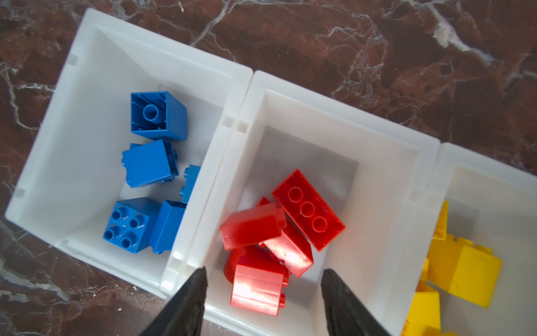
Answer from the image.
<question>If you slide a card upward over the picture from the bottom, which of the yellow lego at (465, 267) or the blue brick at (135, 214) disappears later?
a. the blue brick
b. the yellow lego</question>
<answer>a.</answer>
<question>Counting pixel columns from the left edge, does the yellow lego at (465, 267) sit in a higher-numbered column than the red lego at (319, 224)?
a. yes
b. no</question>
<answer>a.</answer>
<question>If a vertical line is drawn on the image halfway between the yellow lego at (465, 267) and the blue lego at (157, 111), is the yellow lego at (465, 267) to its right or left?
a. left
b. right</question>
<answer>b.</answer>
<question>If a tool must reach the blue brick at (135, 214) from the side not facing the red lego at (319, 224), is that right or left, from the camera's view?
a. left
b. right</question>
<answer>a.</answer>
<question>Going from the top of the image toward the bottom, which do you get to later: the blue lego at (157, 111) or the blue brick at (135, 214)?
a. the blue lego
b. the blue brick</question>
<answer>b.</answer>
